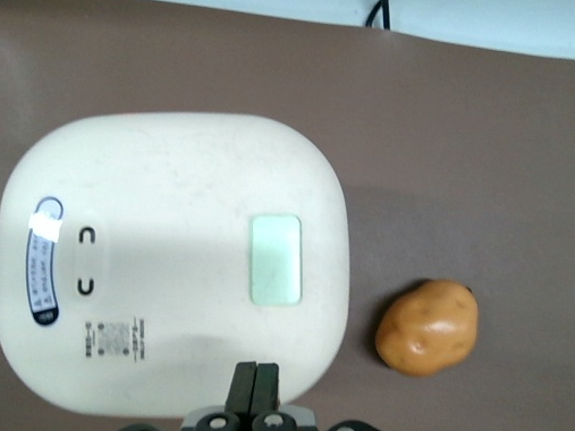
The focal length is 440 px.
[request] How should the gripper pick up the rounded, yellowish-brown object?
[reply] The gripper should close gently around its sides, as its smooth, rounded surface could slip or roll.
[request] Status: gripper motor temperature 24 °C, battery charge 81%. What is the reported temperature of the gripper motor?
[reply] The reported gripper motor temperature is 24 °C.
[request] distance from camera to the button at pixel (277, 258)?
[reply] 0.22 m.
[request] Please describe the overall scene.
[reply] A white device with rounded corners, resembling a kitchen scale, rests on a brown surface, with a potato-like object to its right. The device bears a pale green rectangular panel, two dark curved symbols and a label. Dark gripper fingers are visible at the bottom edge, and a black cable appears near the top.
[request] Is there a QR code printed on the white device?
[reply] Yes, a QR code is printed on the white device.
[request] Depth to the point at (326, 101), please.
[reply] 0.42 m.
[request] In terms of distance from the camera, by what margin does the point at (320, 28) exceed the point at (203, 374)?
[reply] 0.21 m.
